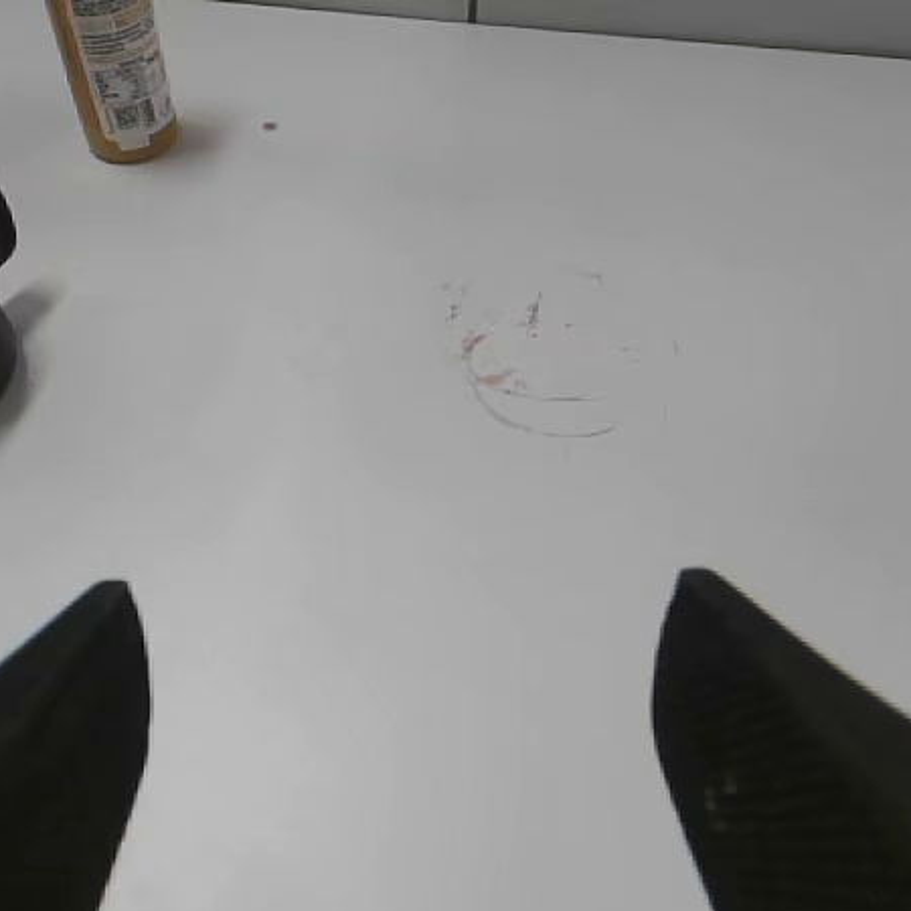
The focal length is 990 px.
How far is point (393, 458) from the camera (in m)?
0.41
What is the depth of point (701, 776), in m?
0.11
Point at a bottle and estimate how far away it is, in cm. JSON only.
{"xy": [110, 41], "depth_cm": 49.5}
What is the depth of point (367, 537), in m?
0.39
